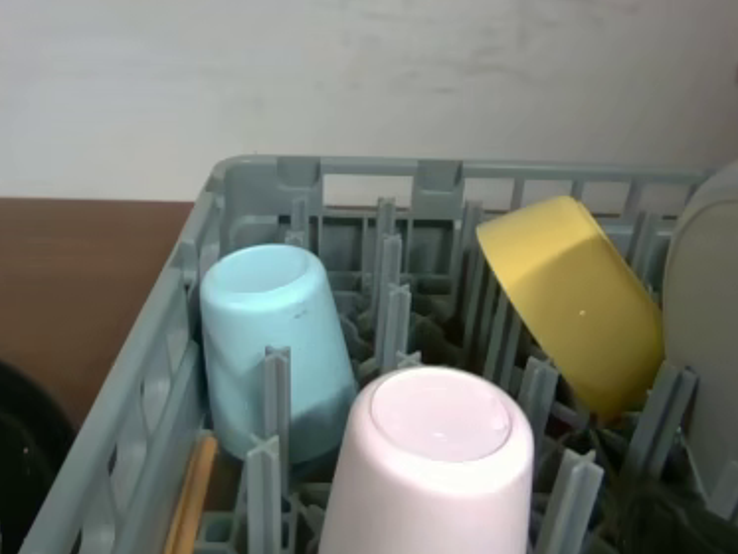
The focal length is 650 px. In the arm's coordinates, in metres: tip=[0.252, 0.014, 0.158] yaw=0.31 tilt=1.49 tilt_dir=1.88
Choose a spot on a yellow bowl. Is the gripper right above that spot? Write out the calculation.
Yellow bowl: at (578, 297)
Going straight down, the gripper lands: below the image
Gap right in the image ~ 0.119 m
Gap up in the image ~ 0.173 m
Image right, in the arm's axes = (cos(yaw), sin(yaw)) = (cos(0.31), sin(0.31)) = (0.952, 0.305)
Image up, in the arm's axes = (-sin(yaw), cos(yaw)) = (-0.305, 0.952)
Move = gap right * image right + gap up * image up = 0.119 * (0.952, 0.305) + 0.173 * (-0.305, 0.952) = (0.061, 0.201) m
New position = tip + move = (0.252, 0.014) + (0.061, 0.201) = (0.313, 0.215) m
Length of the move = sqrt(0.061**2 + 0.201**2) = 0.210 m
Lined up (within 0.02 m)? 0.210 >= 0.02, so no
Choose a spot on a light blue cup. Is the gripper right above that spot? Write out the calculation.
Light blue cup: at (268, 305)
Going straight down, the gripper lands: below the image
Gap right in the image ~ -0.014 m
Gap up in the image ~ 0.162 m
Image right, in the arm's axes = (cos(yaw), sin(yaw)) = (cos(0.31), sin(0.31)) = (0.952, 0.305)
Image up, in the arm's axes = (-sin(yaw), cos(yaw)) = (-0.305, 0.952)
Move = gap right * image right + gap up * image up = -0.014 * (0.952, 0.305) + 0.162 * (-0.305, 0.952) = (-0.063, 0.150) m
New position = tip + move = (0.252, 0.014) + (-0.063, 0.150) = (0.189, 0.164) m
Length of the move = sqrt((-0.063)**2 + 0.150**2) = 0.163 m
Lined up (within 0.02 m)? 0.163 >= 0.02, so no
